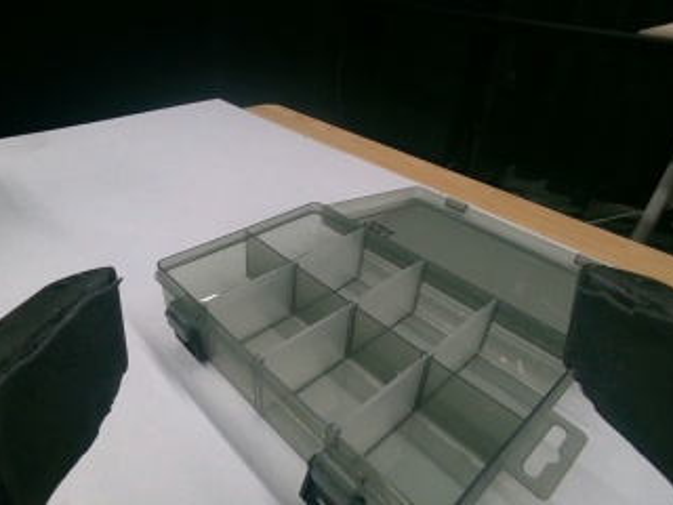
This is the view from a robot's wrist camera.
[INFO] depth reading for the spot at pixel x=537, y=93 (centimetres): 159.7
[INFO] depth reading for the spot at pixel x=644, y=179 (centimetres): 148.9
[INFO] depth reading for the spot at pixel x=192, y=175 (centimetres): 46.2
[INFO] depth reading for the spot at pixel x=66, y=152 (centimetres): 49.0
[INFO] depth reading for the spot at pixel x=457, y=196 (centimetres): 49.2
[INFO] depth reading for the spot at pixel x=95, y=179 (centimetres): 43.9
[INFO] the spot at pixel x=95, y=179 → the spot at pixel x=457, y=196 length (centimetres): 37.1
